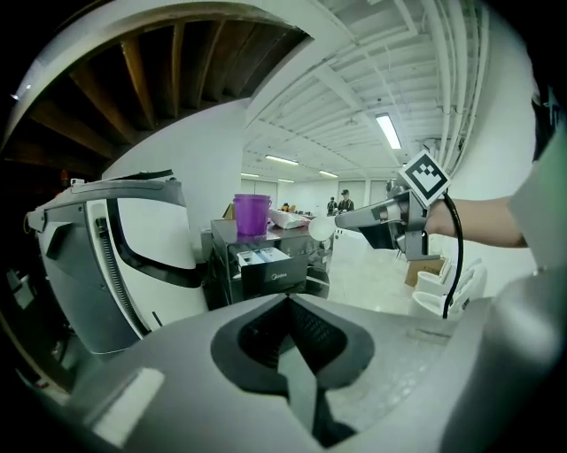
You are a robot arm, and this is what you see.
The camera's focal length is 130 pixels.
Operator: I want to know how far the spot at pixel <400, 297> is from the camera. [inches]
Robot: 61.7 inches
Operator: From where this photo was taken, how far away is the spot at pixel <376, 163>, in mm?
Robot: 3536 millimetres
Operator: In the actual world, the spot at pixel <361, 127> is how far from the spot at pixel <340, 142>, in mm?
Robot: 829 millimetres
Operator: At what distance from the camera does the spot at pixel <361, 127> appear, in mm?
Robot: 1994 millimetres
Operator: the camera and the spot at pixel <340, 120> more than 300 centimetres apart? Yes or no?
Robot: no
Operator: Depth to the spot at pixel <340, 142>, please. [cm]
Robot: 280.2 centimetres
